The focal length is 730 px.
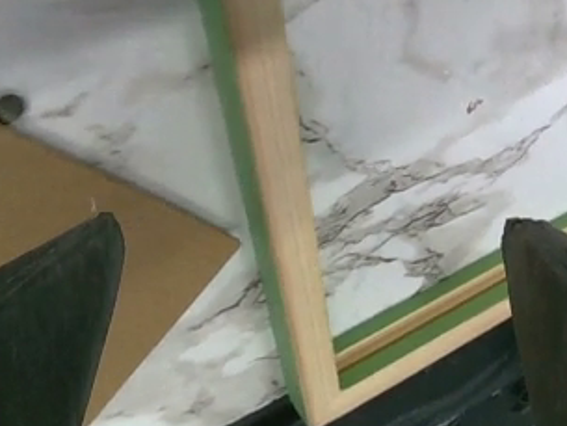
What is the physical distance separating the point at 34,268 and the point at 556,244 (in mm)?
85

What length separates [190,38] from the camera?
19.2 centimetres

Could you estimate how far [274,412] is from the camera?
0.32 metres

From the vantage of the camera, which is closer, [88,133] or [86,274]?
[86,274]

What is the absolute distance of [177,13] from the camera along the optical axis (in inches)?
7.33

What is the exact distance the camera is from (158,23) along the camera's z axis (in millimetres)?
186

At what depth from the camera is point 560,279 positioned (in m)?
0.11

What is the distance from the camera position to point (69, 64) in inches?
7.14

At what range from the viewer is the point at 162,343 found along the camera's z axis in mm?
254

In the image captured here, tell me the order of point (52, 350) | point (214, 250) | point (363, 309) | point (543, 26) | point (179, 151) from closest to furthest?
1. point (52, 350)
2. point (179, 151)
3. point (214, 250)
4. point (543, 26)
5. point (363, 309)

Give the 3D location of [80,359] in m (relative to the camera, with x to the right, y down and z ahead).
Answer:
(-0.035, 0.025, 0.132)

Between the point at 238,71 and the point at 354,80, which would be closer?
the point at 238,71

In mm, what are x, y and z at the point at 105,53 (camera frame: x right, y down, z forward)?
(-45, -40, 184)

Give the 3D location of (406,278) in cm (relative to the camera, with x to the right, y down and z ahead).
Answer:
(5.1, 2.6, 29.9)

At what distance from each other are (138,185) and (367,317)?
0.13 metres

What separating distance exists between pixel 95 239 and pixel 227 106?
75mm

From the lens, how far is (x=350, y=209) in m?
0.26

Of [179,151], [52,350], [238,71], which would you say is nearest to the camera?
[52,350]

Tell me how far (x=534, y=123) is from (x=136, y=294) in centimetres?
16.5

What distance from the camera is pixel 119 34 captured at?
0.18 meters

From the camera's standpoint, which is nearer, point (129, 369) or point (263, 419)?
point (129, 369)

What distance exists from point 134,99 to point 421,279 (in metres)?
0.16

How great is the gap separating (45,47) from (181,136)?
46mm
